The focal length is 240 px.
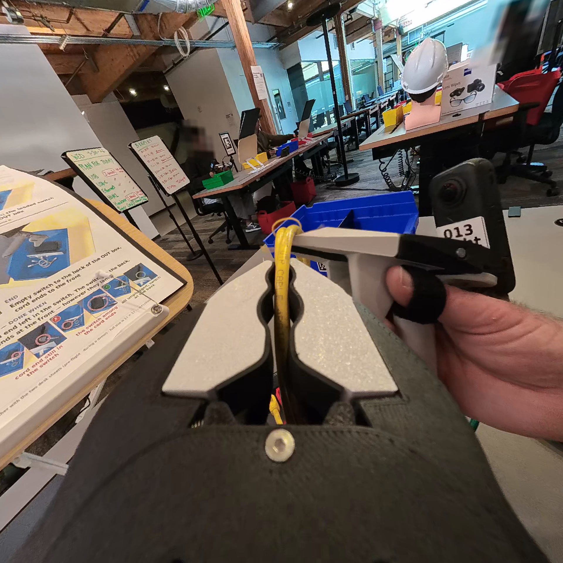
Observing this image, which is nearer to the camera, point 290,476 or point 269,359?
point 290,476

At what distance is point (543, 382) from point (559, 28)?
311.2cm

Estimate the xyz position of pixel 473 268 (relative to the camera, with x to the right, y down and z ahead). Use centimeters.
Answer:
(11.5, -0.8, 14.1)

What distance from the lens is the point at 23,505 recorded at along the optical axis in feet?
1.07

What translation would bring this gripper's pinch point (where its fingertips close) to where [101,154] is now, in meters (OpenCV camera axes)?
(-0.938, -0.652, 1.088)

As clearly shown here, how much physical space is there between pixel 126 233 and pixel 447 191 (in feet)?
1.28

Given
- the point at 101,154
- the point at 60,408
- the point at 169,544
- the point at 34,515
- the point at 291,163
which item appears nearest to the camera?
the point at 169,544

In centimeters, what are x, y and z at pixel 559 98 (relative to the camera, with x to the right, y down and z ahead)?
(185.9, -122.2, 158.1)

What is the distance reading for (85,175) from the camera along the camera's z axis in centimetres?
111.9

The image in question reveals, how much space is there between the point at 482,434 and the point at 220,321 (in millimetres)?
303

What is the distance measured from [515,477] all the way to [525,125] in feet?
7.59

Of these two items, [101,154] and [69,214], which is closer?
[69,214]

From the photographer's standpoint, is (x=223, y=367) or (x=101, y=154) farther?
(x=101, y=154)

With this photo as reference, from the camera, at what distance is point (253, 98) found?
3966mm

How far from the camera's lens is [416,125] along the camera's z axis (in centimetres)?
141.8

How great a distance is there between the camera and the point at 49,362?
234mm

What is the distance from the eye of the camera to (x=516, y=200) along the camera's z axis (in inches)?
73.80

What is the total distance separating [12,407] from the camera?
0.21 m

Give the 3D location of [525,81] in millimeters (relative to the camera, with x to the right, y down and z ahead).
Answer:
(1622, -1331, 1571)

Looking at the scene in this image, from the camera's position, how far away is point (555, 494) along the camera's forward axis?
0.19 meters

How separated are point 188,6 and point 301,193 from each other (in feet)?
9.24

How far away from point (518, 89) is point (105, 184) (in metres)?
2.65

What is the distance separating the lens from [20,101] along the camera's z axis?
3.05 metres

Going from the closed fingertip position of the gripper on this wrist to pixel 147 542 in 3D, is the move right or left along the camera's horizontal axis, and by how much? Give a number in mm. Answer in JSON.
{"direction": "left", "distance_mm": 22}

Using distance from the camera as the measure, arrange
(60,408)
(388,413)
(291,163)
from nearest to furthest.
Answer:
(388,413)
(60,408)
(291,163)

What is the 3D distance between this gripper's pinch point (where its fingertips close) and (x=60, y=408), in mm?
259

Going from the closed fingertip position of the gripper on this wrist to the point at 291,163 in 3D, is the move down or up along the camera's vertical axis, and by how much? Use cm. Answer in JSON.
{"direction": "up", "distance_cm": 143.0}
